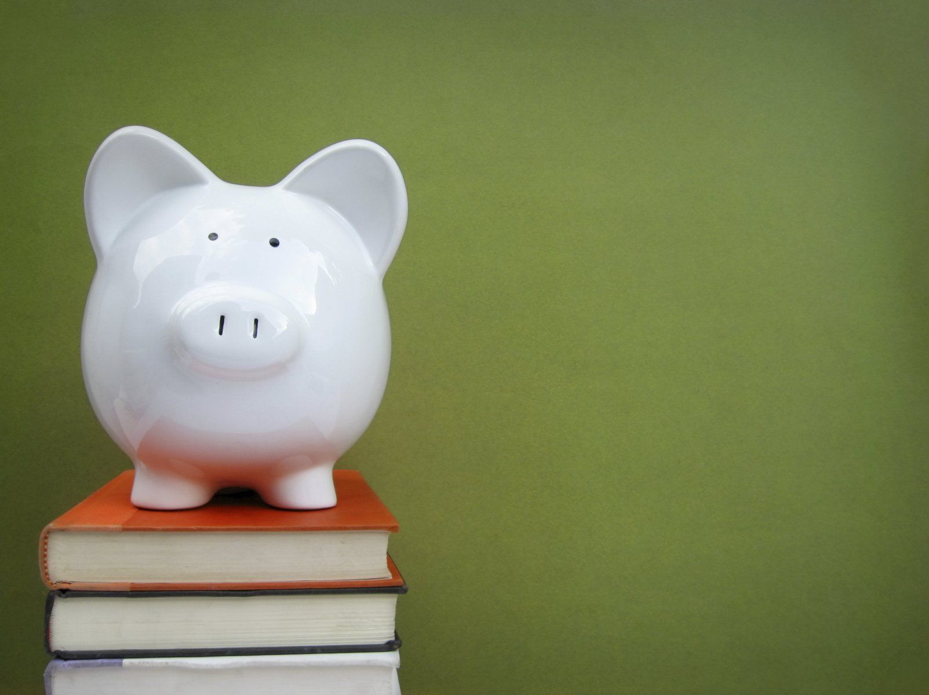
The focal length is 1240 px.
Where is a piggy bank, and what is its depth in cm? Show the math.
Location: (237, 315)
Endpoints: (203, 502), (248, 187)
Apparent size = sqrt((248 - 203)**2 + (502 - 187)**2) = 318 px
Physical size ~ 14.2 cm
Depth = focal length * physical size / apparent size = 1240 * 14.2 / 318 = 55.4 cm
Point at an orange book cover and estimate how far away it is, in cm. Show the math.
Location: (220, 519)
Endpoints: (42, 534), (396, 522)
Apparent size = sqrt((396 - 42)**2 + (534 - 522)**2) = 354 px
Physical size ~ 16.1 cm
Depth = focal length * physical size / apparent size = 1240 * 16.1 / 354 = 56.4 cm
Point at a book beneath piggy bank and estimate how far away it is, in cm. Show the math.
Location: (221, 622)
Endpoints: (46, 627), (394, 616)
Apparent size = sqrt((394 - 46)**2 + (627 - 616)**2) = 348 px
Physical size ~ 15.1 cm
Depth = focal length * physical size / apparent size = 1240 * 15.1 / 348 = 53.8 cm
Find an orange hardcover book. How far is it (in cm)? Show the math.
Location: (220, 545)
Endpoints: (39, 548), (396, 531)
Apparent size = sqrt((396 - 39)**2 + (548 - 531)**2) = 357 px
Physical size ~ 15.6 cm
Depth = focal length * physical size / apparent size = 1240 * 15.6 / 357 = 54.2 cm
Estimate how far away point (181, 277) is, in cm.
53.6
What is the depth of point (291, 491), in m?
0.577
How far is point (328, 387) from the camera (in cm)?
54.8
